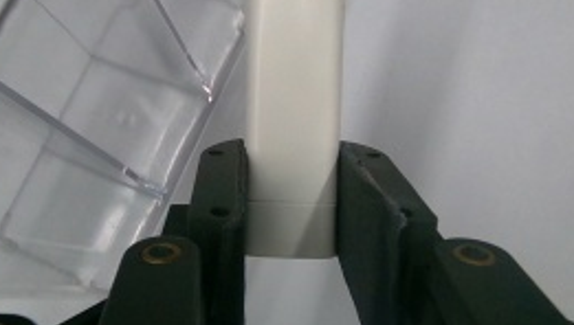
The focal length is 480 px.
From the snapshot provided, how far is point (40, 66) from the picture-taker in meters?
0.091

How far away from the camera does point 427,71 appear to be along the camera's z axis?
179 mm

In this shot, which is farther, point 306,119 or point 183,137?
point 183,137

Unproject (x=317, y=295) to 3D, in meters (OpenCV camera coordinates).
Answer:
(0.010, 0.045, 0.160)

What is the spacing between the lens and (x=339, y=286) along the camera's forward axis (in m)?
0.160

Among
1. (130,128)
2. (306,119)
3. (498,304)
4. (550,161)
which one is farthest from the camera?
(550,161)

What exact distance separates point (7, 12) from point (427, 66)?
14.1 centimetres

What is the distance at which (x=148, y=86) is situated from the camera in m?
0.143

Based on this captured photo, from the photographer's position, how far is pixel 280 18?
8.6 centimetres

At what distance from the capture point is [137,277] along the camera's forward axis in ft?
0.209

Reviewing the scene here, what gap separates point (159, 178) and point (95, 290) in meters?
0.046

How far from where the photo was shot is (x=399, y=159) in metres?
0.170

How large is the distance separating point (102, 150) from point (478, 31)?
0.458 ft

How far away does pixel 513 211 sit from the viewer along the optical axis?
0.530ft

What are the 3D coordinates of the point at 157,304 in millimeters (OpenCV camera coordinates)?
(-16, 18, 59)

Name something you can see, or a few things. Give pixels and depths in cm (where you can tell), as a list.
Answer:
- white bar (293, 80): 8.8 cm
- clear divided box (14, 113)

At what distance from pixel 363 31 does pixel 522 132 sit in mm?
67

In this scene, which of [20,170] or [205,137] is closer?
[20,170]
